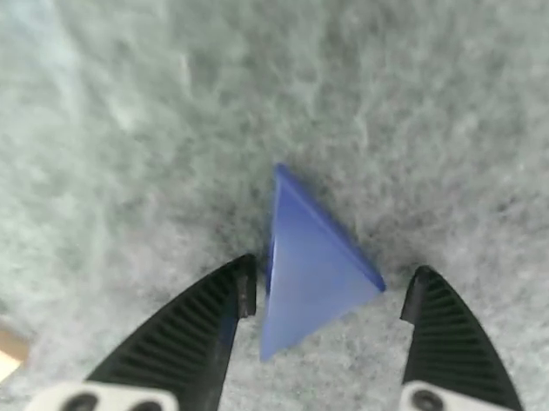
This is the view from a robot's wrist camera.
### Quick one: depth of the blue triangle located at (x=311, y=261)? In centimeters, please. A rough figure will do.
11

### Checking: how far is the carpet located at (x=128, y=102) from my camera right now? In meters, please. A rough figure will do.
0.10

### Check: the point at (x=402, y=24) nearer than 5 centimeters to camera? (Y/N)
N

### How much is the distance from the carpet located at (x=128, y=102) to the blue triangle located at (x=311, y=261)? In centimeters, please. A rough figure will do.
6

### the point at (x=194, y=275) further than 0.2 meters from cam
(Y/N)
N

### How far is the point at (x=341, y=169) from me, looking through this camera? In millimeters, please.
104

